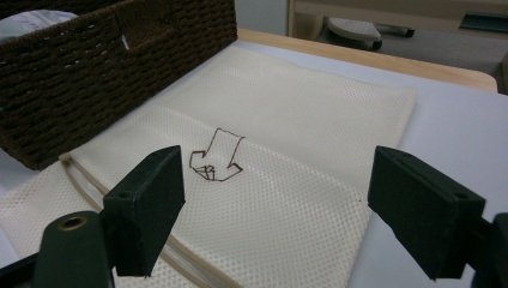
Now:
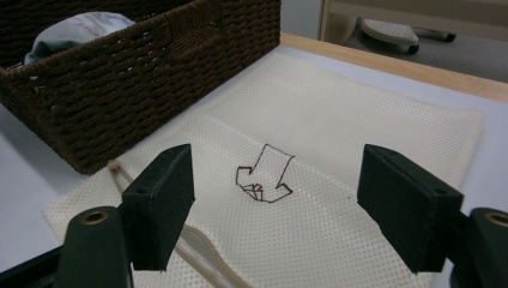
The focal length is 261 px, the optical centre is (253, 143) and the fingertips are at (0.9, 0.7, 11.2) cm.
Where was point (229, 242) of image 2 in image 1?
[180, 219]
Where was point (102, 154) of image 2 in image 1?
[54, 148]
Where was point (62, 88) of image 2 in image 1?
[2, 80]
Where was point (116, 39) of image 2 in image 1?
[59, 31]
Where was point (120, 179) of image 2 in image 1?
[73, 171]
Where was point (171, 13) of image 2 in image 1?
[117, 6]
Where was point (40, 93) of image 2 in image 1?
out of view
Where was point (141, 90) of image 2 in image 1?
[92, 83]
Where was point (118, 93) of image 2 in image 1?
[66, 86]
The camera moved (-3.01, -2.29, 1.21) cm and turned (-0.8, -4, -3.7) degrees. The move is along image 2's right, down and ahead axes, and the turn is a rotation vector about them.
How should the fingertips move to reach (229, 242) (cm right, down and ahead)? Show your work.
In image 1: (180, 219)
Lens distortion: small
Without the rotation = (180, 219) rotated by (0.8, 4, 3.7) degrees = (195, 210)
Shift in x = 195 - 229 = -34 px
Pixels from centre = 195 - 253 = -58 px
Depth = (focal length * move right - pixels from centre * move ahead) / shift = (261 * (-3.01) - (-58) * 1.21) / (-34) = (-785.61 - (-70.18)) / (-34) = -715.43 / (-34) = 21.0 cm
Right of the camera = (x - centre x) * depth / focal length = (229 - 253) * 21.0 / 261 = -1.9 cm
Down from the camera = (y - centre y) * depth / focal length = (242 - 143) * 21.0 / 261 = 8.0 cm
Offset = (right, down, depth) - fingertips = (-1.9, 8.0, 21.0) - (0.9, 0.7, 11.2) = (-2.8, 7.3, 9.8) cm
Would the fingertips close on that exact spot? no
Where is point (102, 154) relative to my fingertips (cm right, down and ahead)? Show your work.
In image 1: (54, 148)
Lens distortion: small
Without the rotation = (54, 148) rotated by (0.8, 4, 3.7) degrees = (82, 133)
Shift in y = 133 - 154 = -21 px
Pixels from centre = 133 - 143 = -10 px
Depth = (focal length * move down - pixels from centre * move ahead) / shift = (261 * (-2.29) - (-10) * 1.21) / (-21) = (-597.69 - (-12.1)) / (-21) = -585.59 / (-21) = 27.9 cm
Right of the camera ~ -16.3 cm
Down from the camera ~ 1.1 cm
Offset = (right, down, depth) - fingertips = (-16.3, 1.1, 27.9) - (0.9, 0.7, 11.2) = (-17.2, 0.4, 16.7) cm
Would the fingertips close on that exact spot? no
